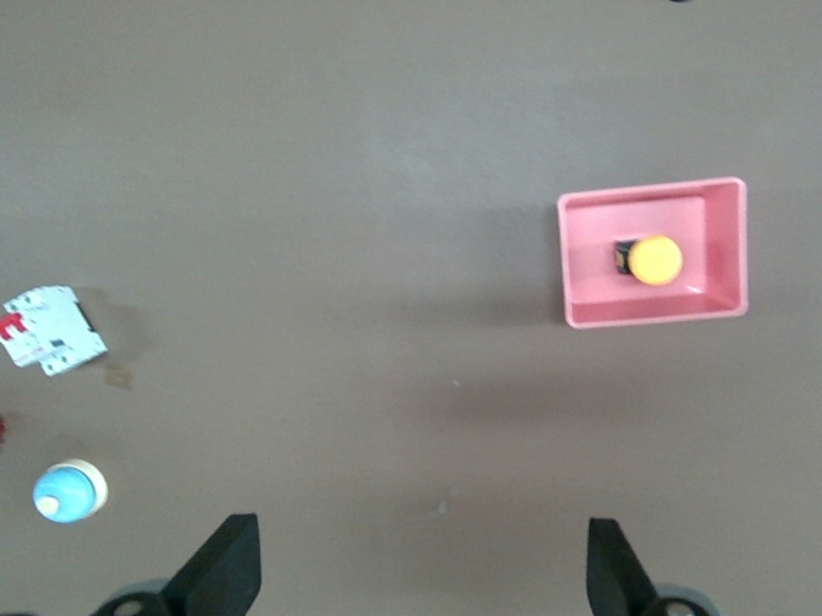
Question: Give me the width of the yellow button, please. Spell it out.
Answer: four centimetres

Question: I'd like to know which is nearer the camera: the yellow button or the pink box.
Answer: the yellow button

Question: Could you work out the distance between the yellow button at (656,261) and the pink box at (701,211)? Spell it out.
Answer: eleven centimetres

